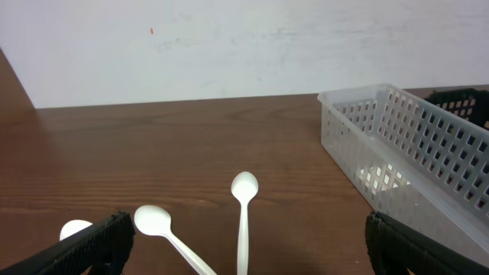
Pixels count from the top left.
Q: lateral offset of the spoon seen at (243, 210) from the end effector's fingertips. Report lengths in metres. Count left as positive.
0.003
Q: lateral offset of the white basket seen at (412, 153) from the end effector's fingertips. Report lengths in metres. Positive means left.
-0.237
What is the remaining forward travel for the fingers to reach the white basket seen at (412, 153) (metres)?
0.234
